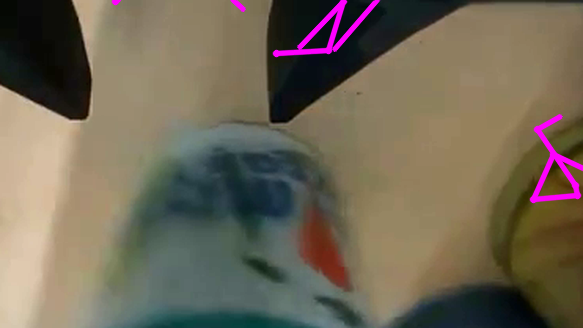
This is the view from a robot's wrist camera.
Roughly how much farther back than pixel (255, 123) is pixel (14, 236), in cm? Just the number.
17.1
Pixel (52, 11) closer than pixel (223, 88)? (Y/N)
Y
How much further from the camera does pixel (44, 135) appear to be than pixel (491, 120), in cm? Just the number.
13.7
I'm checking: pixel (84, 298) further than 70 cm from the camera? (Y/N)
N
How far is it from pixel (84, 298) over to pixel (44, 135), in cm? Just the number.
12.4
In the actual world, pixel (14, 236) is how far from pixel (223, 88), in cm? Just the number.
25.0
